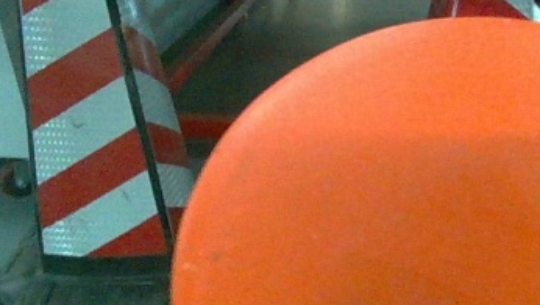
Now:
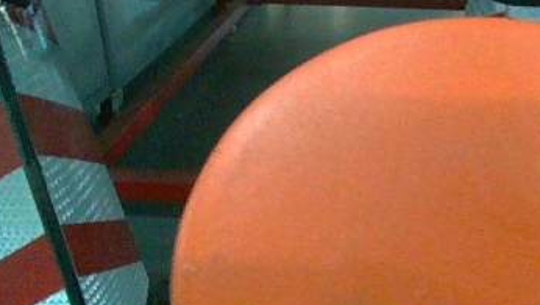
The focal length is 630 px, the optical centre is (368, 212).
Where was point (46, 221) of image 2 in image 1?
[136, 117]
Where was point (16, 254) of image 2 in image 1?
[115, 141]
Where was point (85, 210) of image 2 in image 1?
[158, 116]
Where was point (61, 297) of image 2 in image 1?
[144, 177]
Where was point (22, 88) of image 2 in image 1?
[124, 19]
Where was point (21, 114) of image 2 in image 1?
[123, 37]
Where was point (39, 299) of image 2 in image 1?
[129, 178]
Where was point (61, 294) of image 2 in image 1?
[144, 174]
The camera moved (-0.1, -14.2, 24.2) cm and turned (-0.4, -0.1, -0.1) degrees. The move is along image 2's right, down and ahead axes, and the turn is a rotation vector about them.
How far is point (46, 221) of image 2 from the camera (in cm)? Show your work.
Same point in image 1: (136, 117)
Lens distortion: small
Corrected for the turn = (136, 117) rotated by (0.4, 0.1, 0.1) degrees = (137, 112)
Parallax in y = 112 - 221 = -109 px
Pixels from centre = 112 - 212 = -100 px
Depth = (focal length * move down - pixels from centre * move ahead) / parallax = (630 * (-14.2) - (-100) * 24.2) / (-109) = (-8946 - (-2420)) / (-109) = -6526 / (-109) = 59.9 cm
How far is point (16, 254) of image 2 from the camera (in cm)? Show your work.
Same point in image 1: (115, 141)
Lens distortion: small
Corrected for the turn = (115, 141) rotated by (0.4, 0.1, 0.1) degrees = (116, 136)
Parallax in y = 136 - 254 = -118 px
Pixels from centre = 136 - 212 = -76 px
Depth = (focal length * move down - pixels from centre * move ahead) / parallax = (630 * (-14.2) - (-76) * 24.2) / (-118) = (-8946 - (-1839.2)) / (-118) = -7106.8 / (-118) = 60.2 cm
